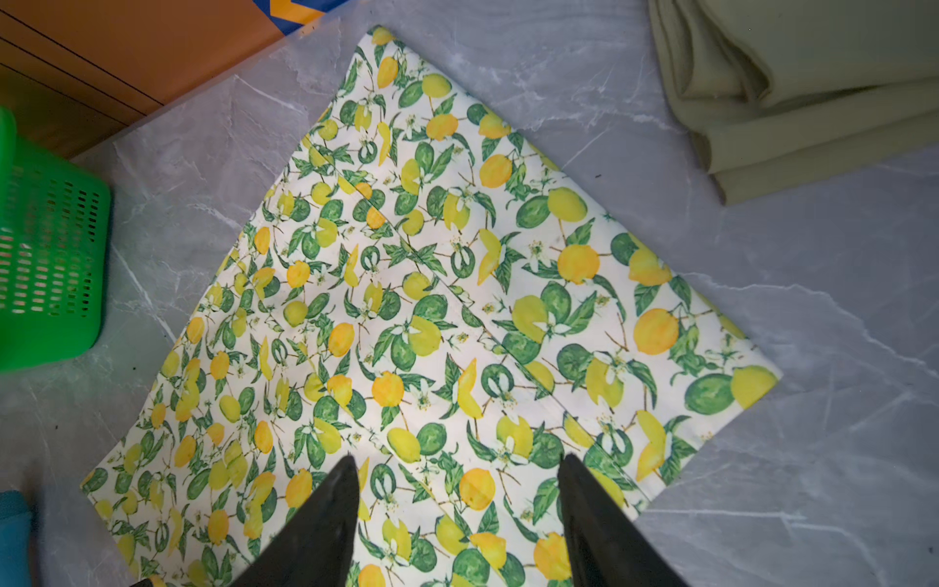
The lemon-print skirt at x=435, y=321 closer than 0.054 metres to the fingertips?
=> Nope
